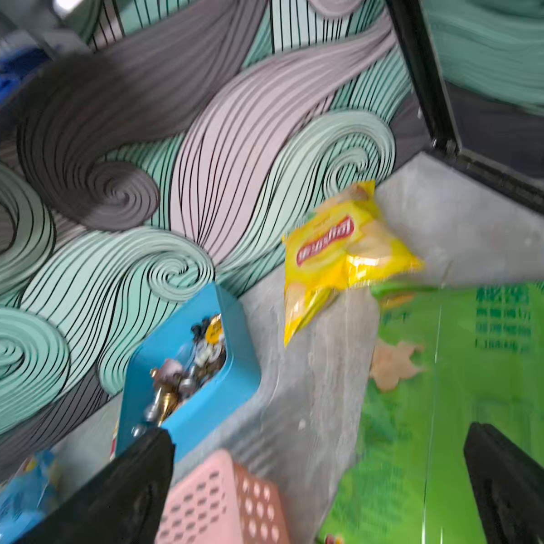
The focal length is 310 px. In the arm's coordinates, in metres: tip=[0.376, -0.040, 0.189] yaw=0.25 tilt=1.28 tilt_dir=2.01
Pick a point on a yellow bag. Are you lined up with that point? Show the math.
Yellow bag: at (346, 252)
Spot straight below the gripper: (435, 508)
Offset right in the picture: about -0.036 m
Offset up in the picture: about 0.211 m
Picture right, in the arm's axes = (cos(yaw), sin(yaw)) = (cos(0.25), sin(0.25)) = (0.969, 0.247)
Picture up, in the arm's axes = (-sin(yaw), cos(yaw)) = (-0.247, 0.969)
Move = offset right * picture right + offset up * picture up = -0.036 * (0.969, 0.247) + 0.211 * (-0.247, 0.969) = (-0.087, 0.196) m
Goal = tip + move = (0.376, -0.040) + (-0.087, 0.196) = (0.289, 0.156) m
Length of the move = sqrt((-0.087)^2 + 0.196^2) = 0.214 m
Lined up (within 0.02 m)? 0.214 >= 0.02, so no
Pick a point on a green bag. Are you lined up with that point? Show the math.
Green bag: at (491, 357)
Spot straight below the gripper: (435, 508)
Offset right in the picture: about 0.057 m
Offset up in the picture: about 0.072 m
Picture right, in the arm's axes = (cos(yaw), sin(yaw)) = (cos(0.25), sin(0.25)) = (0.969, 0.247)
Picture up, in the arm's axes = (-sin(yaw), cos(yaw)) = (-0.247, 0.969)
Move = offset right * picture right + offset up * picture up = 0.057 * (0.969, 0.247) + 0.072 * (-0.247, 0.969) = (0.037, 0.084) m
Goal = tip + move = (0.376, -0.040) + (0.037, 0.084) = (0.413, 0.044) m
Length of the move = sqrt(0.037^2 + 0.084^2) = 0.092 m
Lined up (within 0.02 m)? 0.092 >= 0.02, so no
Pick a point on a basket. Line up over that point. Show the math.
Basket: at (222, 507)
Spot straight below the gripper: (435, 508)
Offset right in the picture: about -0.167 m
Offset up in the picture: about 0.011 m
Picture right, in the arm's axes = (cos(yaw), sin(yaw)) = (cos(0.25), sin(0.25)) = (0.969, 0.247)
Picture up, in the arm's axes = (-sin(yaw), cos(yaw)) = (-0.247, 0.969)
Move = offset right * picture right + offset up * picture up = -0.167 * (0.969, 0.247) + 0.011 * (-0.247, 0.969) = (-0.165, -0.031) m
Goal = tip + move = (0.376, -0.040) + (-0.165, -0.031) = (0.211, -0.071) m
Length of the move = sqrt((-0.165)^2 + (-0.031)^2) = 0.168 m
Lined up before moving (within 0.02 m)? 0.168 >= 0.02, so no
